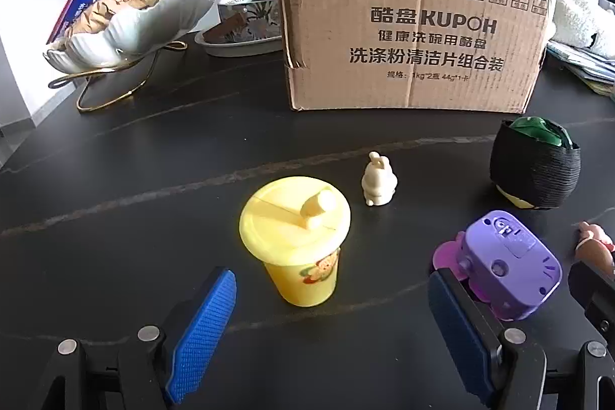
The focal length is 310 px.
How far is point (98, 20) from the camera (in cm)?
23.7
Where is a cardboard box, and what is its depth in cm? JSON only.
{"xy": [389, 22], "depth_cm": 20.7}
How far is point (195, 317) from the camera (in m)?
0.082
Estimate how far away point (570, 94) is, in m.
0.310
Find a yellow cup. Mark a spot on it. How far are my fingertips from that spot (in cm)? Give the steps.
Where the fingertips would meet: pixel (329, 270), depth ≈ 13.1 cm
Yellow cup: pixel (294, 222), depth ≈ 11.4 cm
Ahead = object depth − fingertip depth = 11.4 − 13.1 = -1.7 cm
Right of the fingertips ≈ -1.3 cm
Down from the fingertips ≈ -2.3 cm
Straight-line distance = √(ahead² + right² + down²) = √((-1.7)² + (-1.3)² + (-2.3)²) = 3.1 cm
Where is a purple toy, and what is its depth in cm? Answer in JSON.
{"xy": [512, 272], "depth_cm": 12.5}
